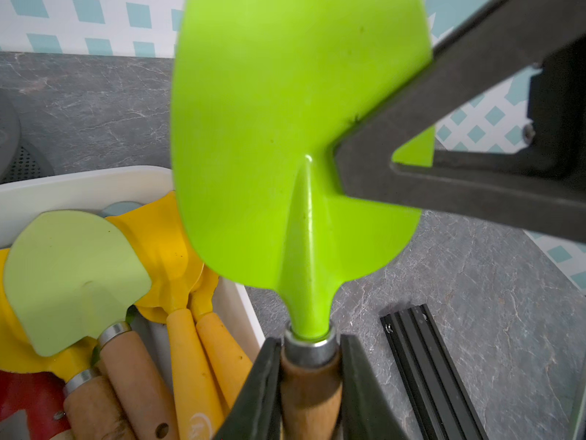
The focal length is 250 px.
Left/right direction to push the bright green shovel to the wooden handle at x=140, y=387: left.
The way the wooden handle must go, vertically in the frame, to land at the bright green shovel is up.
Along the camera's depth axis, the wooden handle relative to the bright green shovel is farther.
